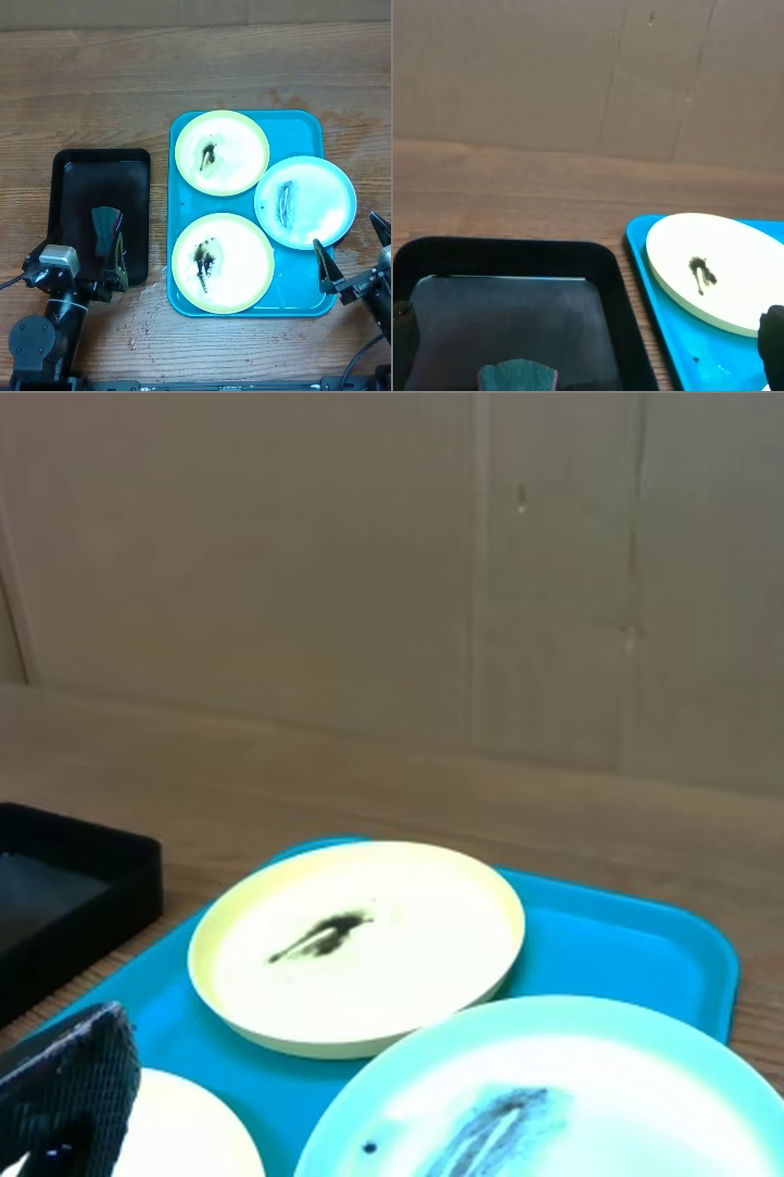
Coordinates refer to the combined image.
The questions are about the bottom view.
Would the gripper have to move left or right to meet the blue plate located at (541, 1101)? From what I can see, right.
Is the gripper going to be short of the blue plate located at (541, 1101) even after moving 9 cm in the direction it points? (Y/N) Y
